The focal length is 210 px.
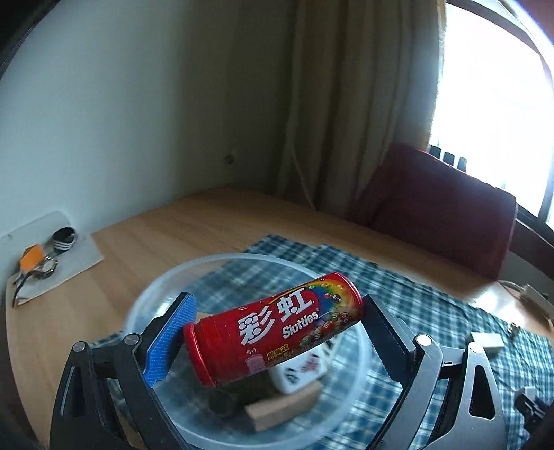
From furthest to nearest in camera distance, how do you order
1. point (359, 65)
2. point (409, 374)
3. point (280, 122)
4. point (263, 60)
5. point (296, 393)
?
point (280, 122) > point (263, 60) > point (359, 65) > point (296, 393) > point (409, 374)

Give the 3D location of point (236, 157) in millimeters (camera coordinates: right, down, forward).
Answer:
(-127, -240, 624)

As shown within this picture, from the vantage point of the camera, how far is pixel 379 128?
519 millimetres

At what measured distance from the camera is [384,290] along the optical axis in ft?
0.943

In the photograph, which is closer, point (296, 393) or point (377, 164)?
point (296, 393)

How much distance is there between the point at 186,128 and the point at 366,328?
543mm

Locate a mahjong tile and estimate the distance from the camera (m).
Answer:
[304,372], 0.127 m

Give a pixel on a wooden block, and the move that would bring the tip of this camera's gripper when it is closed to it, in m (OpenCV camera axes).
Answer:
(284, 405), offset (0.005, 0.087, -0.015)

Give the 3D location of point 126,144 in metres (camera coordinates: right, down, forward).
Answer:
(-0.321, -0.192, 0.340)

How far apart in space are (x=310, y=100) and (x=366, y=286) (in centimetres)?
60.9

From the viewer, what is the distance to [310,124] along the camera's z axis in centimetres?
63.8

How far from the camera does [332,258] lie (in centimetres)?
34.9

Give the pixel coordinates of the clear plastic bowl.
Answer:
[166,287]

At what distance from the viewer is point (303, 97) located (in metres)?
0.607

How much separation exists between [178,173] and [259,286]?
384 mm

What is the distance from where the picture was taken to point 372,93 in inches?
19.04

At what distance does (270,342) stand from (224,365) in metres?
0.023

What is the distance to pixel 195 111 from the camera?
1.467 feet

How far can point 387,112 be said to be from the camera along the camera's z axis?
0.483 metres

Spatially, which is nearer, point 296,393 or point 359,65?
point 296,393
